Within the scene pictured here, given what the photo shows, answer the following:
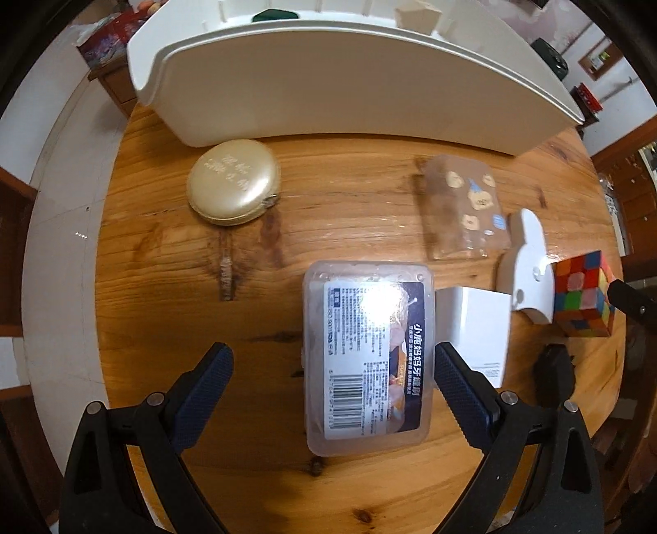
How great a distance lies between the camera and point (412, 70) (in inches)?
3.23

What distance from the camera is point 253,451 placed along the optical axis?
0.11m

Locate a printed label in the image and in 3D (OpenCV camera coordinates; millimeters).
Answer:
(366, 357), at (14, 31, 92)

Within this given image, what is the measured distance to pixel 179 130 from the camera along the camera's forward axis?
10.3 centimetres

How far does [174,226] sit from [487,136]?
21.5 cm

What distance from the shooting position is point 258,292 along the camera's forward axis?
12.4 centimetres

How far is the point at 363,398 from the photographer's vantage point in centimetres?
8.9

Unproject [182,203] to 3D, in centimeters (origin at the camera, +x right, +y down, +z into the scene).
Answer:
(-8.6, -4.1, 12.5)

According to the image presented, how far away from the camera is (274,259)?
0.13m

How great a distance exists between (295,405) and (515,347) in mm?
154

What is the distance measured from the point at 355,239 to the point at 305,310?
57 mm

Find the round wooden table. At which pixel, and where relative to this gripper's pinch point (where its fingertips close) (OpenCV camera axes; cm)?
[164, 288], offset (-9.0, -2.8, -1.3)

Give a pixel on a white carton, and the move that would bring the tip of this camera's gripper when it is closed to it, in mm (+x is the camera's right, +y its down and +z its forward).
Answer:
(476, 328), offset (75, -8, -21)

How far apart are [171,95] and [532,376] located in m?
0.29

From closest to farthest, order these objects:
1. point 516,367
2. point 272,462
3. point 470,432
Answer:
point 470,432
point 272,462
point 516,367

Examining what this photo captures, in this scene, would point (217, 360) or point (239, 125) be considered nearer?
point (217, 360)

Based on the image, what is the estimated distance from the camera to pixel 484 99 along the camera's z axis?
0.312 feet

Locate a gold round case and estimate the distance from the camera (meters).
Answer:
[232,180], 0.115 meters

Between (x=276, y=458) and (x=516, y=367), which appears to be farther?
(x=516, y=367)

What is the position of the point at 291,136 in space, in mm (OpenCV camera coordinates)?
(-23, -85, 139)

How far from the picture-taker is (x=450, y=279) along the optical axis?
0.14 metres
